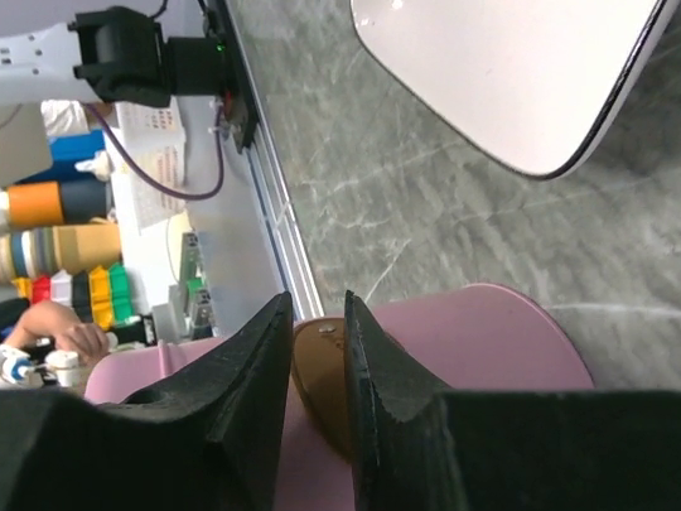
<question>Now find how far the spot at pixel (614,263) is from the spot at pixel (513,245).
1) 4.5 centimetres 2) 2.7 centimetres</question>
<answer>1</answer>
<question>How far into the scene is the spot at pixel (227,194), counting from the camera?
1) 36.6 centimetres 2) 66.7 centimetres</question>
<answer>2</answer>
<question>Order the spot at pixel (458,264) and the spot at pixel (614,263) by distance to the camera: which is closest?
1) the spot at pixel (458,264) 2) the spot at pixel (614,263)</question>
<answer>2</answer>
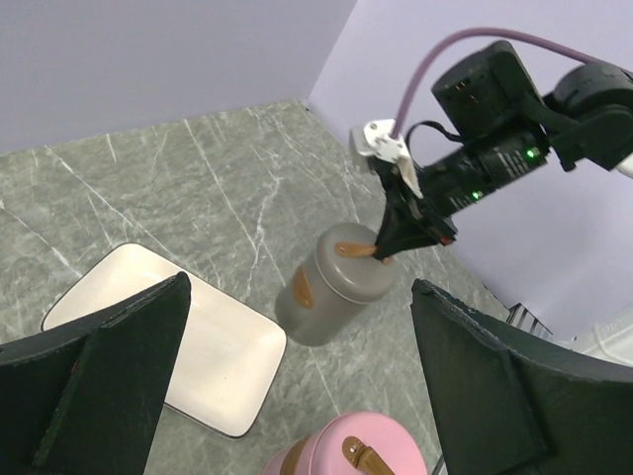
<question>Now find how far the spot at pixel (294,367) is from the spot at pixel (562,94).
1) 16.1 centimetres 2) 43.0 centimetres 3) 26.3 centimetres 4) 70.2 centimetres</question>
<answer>2</answer>
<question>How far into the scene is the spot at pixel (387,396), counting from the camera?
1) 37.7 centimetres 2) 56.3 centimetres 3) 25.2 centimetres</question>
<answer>2</answer>
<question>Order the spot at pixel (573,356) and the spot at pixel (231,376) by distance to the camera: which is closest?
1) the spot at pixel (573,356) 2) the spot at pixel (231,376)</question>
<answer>1</answer>
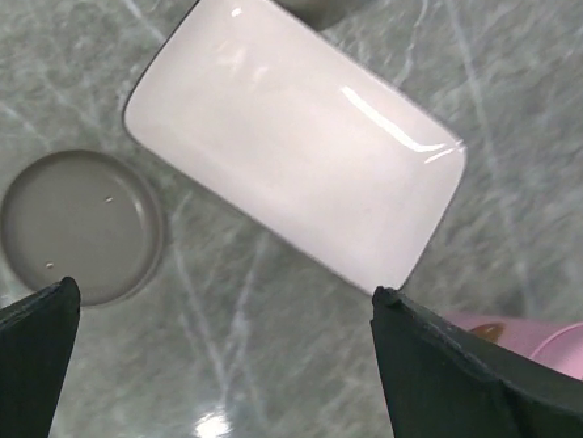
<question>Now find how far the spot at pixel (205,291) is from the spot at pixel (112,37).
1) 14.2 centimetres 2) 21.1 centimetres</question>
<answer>2</answer>
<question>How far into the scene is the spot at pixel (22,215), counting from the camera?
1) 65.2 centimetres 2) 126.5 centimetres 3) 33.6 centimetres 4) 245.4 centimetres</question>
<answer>3</answer>
